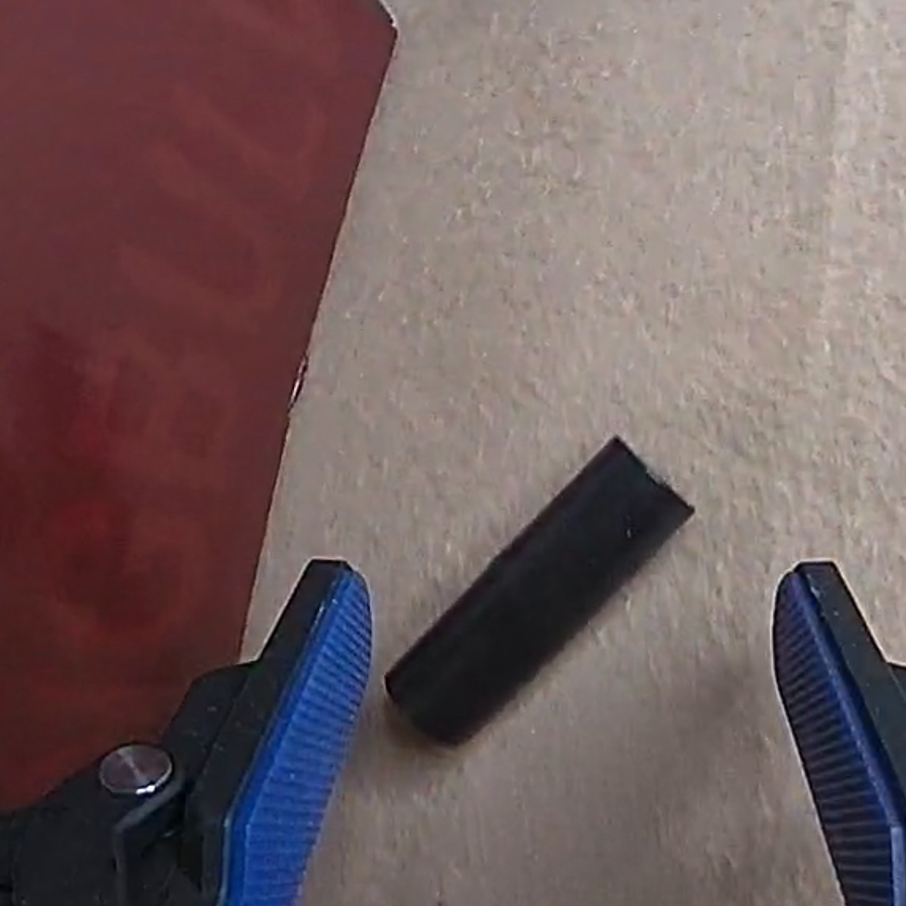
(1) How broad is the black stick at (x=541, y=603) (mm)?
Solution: About 17 millimetres.
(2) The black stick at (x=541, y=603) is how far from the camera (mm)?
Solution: About 137 millimetres.
